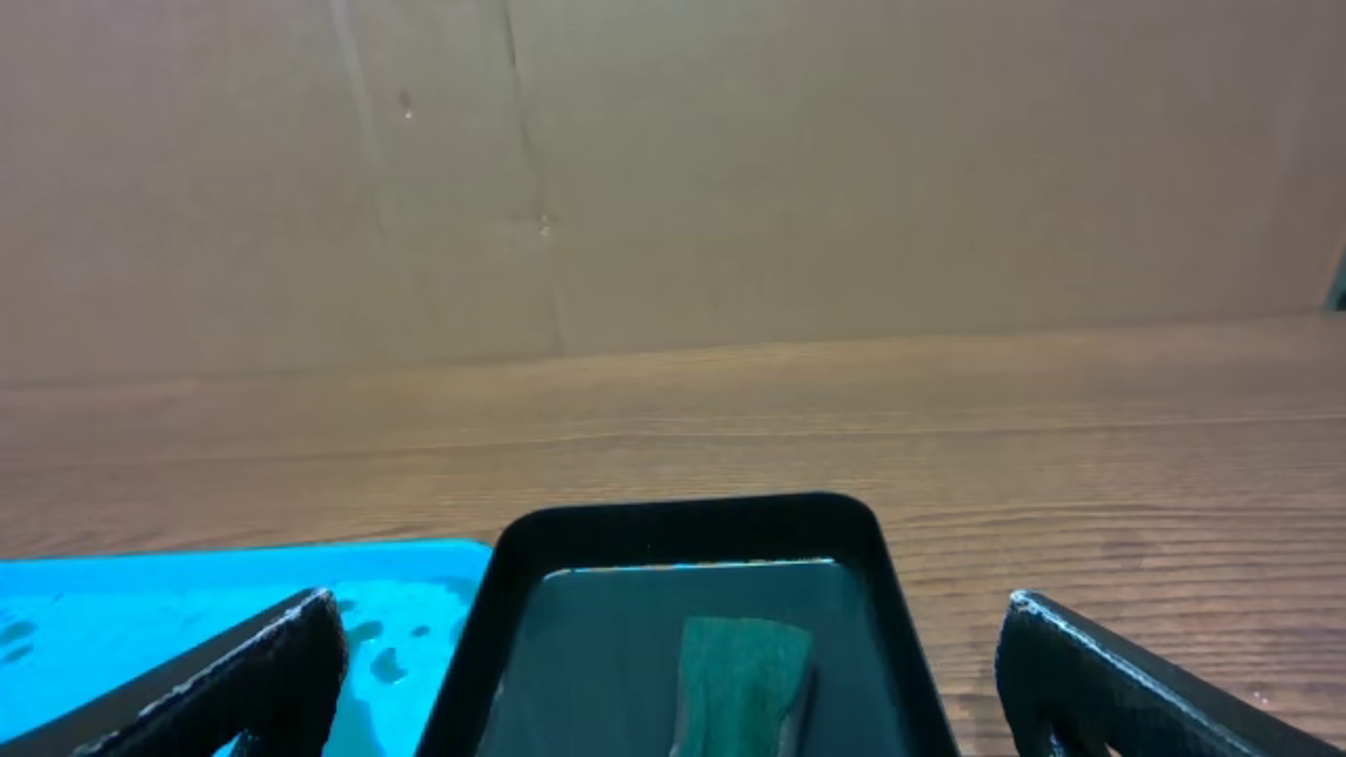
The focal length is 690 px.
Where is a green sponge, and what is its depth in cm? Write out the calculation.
Location: (745, 665)
Opposite edges: (680, 687), (810, 687)
Span in the image = 810 − 680 = 130 px
Real span ≈ 5.4 cm
Distance from the camera = focal length × real span / span in the image = 690 × 5.4 / 130 = 28.7 cm
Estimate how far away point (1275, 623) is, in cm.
30.0
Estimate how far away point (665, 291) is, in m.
0.624
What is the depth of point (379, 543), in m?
0.393
